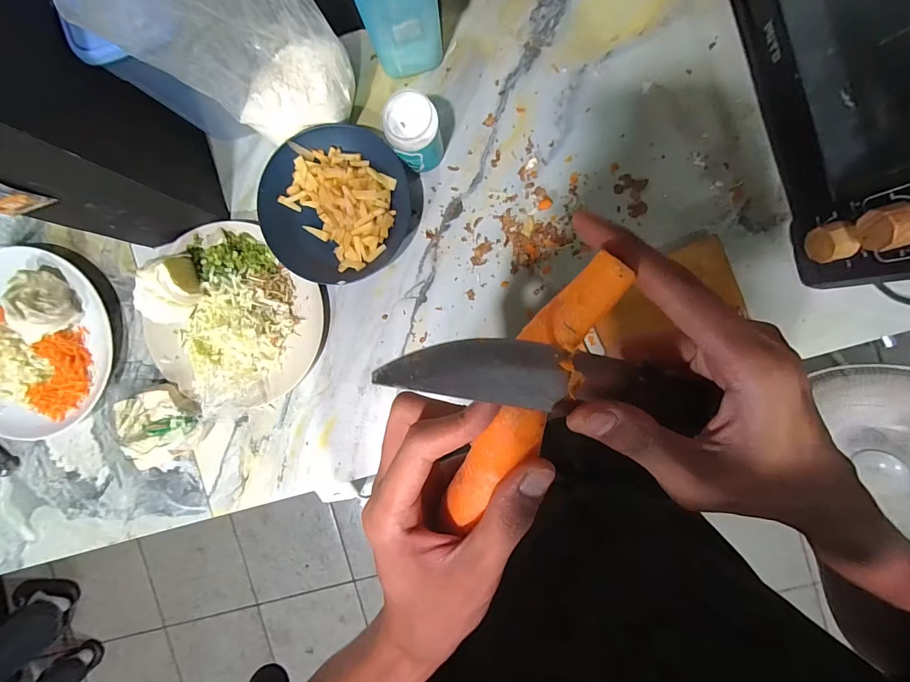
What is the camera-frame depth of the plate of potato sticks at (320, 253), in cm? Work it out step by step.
Opposite edges: (337, 123), (337, 284)
Actual size parallel to the image plane ≈ 21.4 cm
Apparent size = 284 − 123 = 161 px
Focal length ≈ 390 px
Depth = focal length × actual size ÷ apparent size = 390 × 21.4 ÷ 161 = 51.8 cm
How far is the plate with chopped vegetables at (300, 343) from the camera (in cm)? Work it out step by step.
Opposite edges: (142, 319), (330, 317)
Actual size parallel to the image plane ≈ 25.0 cm
Apparent size = √((330 − 142)² + (319 − 317)²) = 188 px
Depth = focal length × actual size ÷ apparent size = 390 × 25.0 ÷ 188 = 51.9 cm
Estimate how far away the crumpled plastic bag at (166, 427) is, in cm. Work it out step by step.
Opposite edges: (120, 449), (201, 409)
Actual size parallel to the image plane ≈ 12.5 cm
Apparent size = √((201 − 120)² + (449 − 409)²) = 90 px
Depth = focal length × actual size ÷ apparent size = 390 × 12.5 ÷ 90 = 54.2 cm
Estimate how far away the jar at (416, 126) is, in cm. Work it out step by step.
Opposite edges: (414, 90), (414, 171)
Actual size parallel to the image plane ≈ 10.2 cm
Apparent size = 171 − 90 = 81 px
Depth = focal length × actual size ÷ apparent size = 390 × 10.2 ÷ 81 = 49.1 cm
